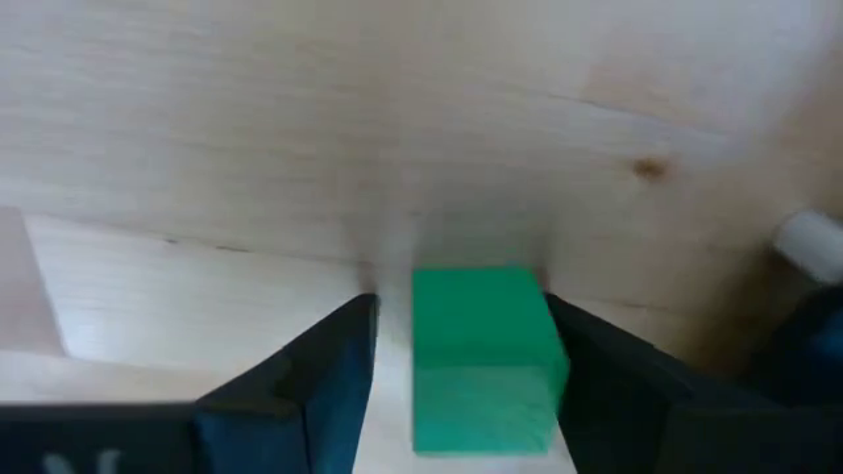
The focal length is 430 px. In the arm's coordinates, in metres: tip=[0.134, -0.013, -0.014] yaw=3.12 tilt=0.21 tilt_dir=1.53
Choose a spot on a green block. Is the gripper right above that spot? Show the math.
Green block: pixel (477, 356)
Where the gripper would land: (462, 307)
Error right in the picture ~ 0.001 m
Error up in the picture ~ 0.011 m, after correcting for the viewing angle (in raw pixels, the point is below the landing spot)
Picture right, in the arm's axes = (cos(yaw), sin(yaw)) = (cos(3.12), sin(3.12)) = (-1.000, 0.022)
Picture up, in the arm's axes = (-sin(yaw), cos(yaw)) = (-0.022, -1.000)
Move = error right * picture right + error up * picture up = 0.001 * (-1.000, 0.022) + 0.011 * (-0.022, -1.000) = (-0.001, -0.011) m
Target = tip + move = (0.134, -0.013) + (-0.001, -0.011) = (0.133, -0.024) m
Length of the move = sqrt((-0.001)**2 + (-0.011)**2) = 0.011 m
Lined up (within 0.02 m)? 0.011 < 0.02, so yes
